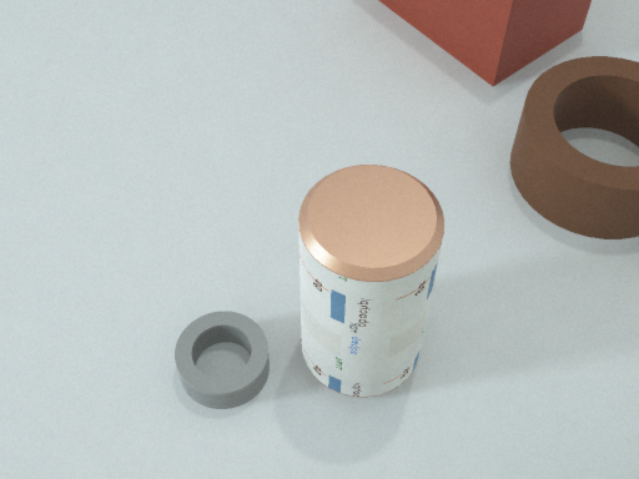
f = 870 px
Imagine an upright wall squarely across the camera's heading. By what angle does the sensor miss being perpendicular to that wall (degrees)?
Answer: 36
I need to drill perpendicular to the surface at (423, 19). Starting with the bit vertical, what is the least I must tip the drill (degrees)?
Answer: 90
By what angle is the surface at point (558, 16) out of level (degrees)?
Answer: 90
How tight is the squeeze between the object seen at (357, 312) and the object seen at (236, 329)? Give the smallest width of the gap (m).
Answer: 0.019
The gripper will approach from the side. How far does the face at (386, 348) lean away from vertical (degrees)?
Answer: 0
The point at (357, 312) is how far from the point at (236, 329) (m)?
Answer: 0.103
